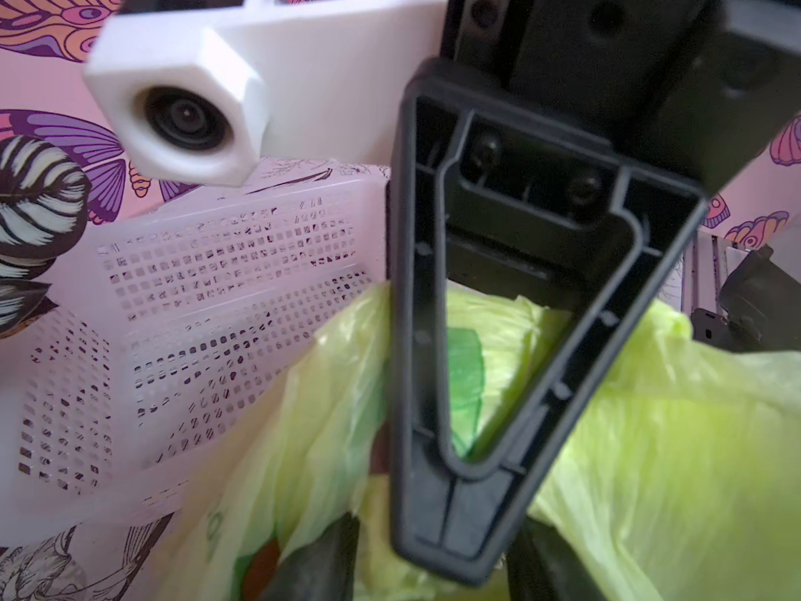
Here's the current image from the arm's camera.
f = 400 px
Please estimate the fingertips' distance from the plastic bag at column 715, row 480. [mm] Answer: Approx. 60 millimetres
